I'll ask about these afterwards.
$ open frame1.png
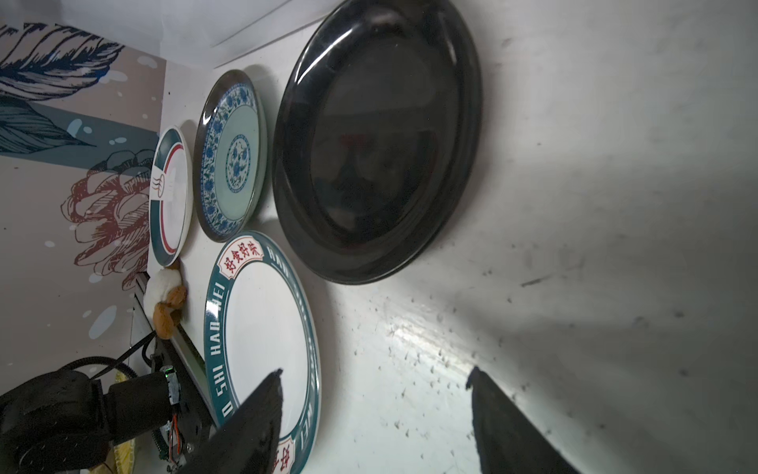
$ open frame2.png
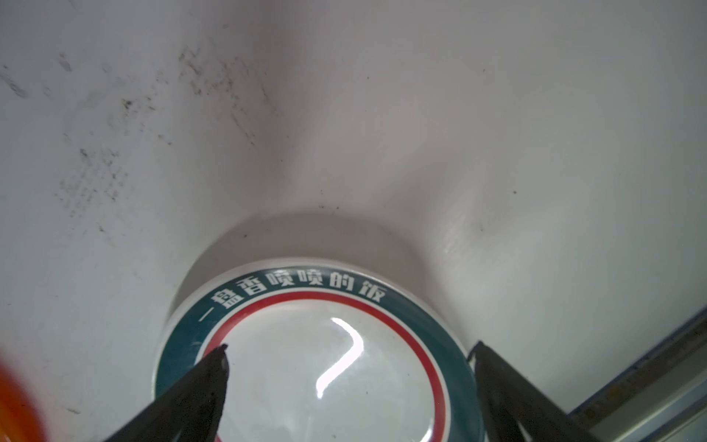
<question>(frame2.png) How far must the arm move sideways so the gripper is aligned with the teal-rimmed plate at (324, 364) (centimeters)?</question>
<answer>1.5 left</answer>
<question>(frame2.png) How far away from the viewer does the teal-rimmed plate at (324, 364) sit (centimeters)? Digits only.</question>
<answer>14.5</answer>
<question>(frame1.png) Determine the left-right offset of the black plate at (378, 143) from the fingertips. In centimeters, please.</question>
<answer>0.2 right</answer>
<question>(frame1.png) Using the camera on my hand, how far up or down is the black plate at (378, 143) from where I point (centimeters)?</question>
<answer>6.2 up</answer>
